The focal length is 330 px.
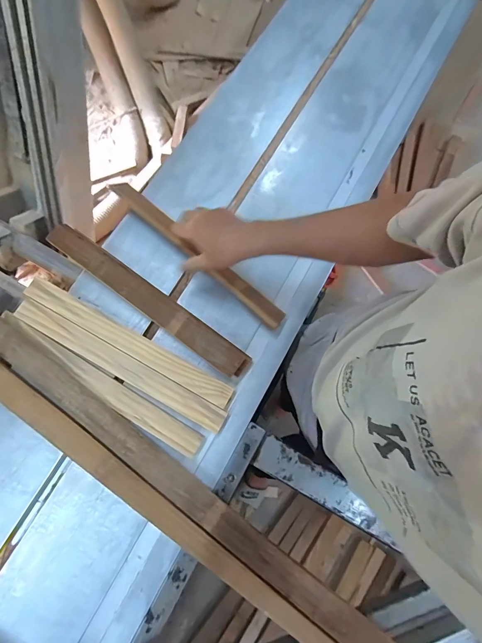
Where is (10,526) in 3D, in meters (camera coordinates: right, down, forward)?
(-0.330, 0.293, 0.473)

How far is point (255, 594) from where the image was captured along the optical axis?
45.3 centimetres

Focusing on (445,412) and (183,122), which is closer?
(445,412)

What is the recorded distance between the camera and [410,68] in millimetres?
735

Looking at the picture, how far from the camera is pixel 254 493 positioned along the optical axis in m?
1.255

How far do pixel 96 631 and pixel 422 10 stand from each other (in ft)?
4.372

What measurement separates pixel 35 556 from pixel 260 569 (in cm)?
31.8

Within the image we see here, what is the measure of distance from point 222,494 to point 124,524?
5.83 inches

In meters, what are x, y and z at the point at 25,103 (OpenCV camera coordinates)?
(-0.319, -0.324, 0.491)

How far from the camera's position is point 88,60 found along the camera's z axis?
167.4 centimetres

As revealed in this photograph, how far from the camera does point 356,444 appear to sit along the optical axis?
0.367 metres

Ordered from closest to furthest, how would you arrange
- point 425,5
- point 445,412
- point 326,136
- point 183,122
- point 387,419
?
1. point 445,412
2. point 387,419
3. point 326,136
4. point 425,5
5. point 183,122

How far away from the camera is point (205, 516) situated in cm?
46.8

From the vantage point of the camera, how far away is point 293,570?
465mm

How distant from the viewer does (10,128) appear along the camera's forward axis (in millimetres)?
549

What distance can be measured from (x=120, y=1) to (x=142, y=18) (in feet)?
0.920

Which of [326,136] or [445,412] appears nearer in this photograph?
[445,412]

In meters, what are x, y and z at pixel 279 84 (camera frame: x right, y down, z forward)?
(0.081, -0.499, 0.697)

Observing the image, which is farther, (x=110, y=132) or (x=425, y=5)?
(x=110, y=132)

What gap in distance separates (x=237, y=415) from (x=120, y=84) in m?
1.737

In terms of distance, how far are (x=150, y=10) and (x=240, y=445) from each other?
7.188 feet

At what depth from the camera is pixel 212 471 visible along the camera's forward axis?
505 millimetres

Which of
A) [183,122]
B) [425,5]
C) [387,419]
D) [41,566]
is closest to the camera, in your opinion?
[387,419]
